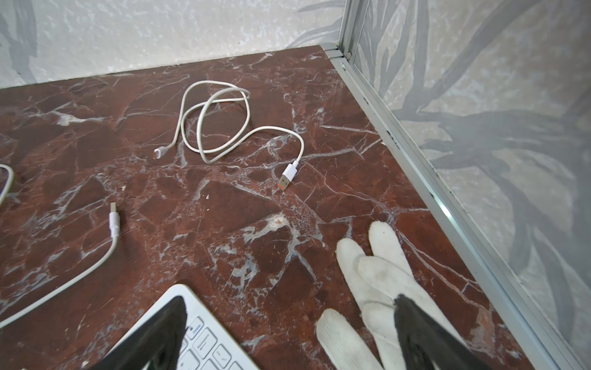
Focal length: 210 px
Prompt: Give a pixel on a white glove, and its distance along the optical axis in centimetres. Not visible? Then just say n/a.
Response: x=368, y=278, 19 cm

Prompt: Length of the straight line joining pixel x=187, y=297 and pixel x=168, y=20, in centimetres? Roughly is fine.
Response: 42 cm

